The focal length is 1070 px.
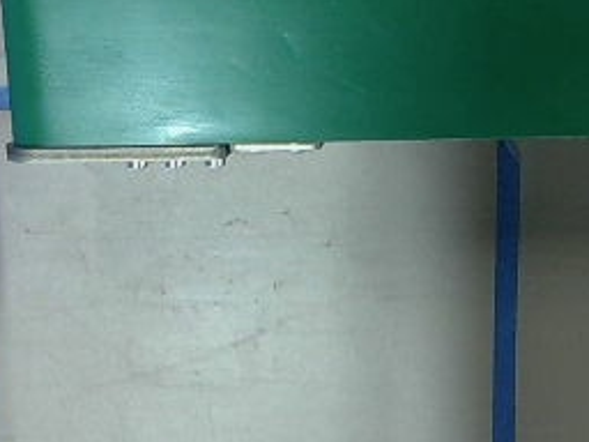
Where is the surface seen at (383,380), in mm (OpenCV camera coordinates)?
(40, 71, 482)

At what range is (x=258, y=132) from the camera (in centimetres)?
38.9

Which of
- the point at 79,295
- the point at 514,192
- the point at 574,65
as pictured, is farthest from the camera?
the point at 79,295

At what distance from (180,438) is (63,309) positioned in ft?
0.256

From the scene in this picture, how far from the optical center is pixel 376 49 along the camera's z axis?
0.377 m

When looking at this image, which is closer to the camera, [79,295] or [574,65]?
[574,65]

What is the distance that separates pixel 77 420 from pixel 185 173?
12.4 cm

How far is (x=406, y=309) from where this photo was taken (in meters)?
0.472

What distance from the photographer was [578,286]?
46.1 centimetres

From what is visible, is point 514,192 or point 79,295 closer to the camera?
point 514,192

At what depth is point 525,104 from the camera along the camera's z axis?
37.6 centimetres

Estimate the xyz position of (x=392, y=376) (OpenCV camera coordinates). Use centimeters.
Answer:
(4.4, 6.9, 48.1)

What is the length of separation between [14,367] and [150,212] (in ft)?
0.309

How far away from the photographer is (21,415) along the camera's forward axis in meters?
0.503

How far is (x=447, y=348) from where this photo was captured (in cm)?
47.5

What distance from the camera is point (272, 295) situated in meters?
0.477

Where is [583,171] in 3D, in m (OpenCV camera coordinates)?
(0.124, -0.021, 0.449)

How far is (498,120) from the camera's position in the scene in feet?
1.241

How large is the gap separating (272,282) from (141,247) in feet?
0.193

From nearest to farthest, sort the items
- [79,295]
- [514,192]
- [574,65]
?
1. [574,65]
2. [514,192]
3. [79,295]

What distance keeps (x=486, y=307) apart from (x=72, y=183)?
0.615ft

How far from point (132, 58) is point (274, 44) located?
0.168 feet

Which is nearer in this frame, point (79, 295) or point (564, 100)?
point (564, 100)
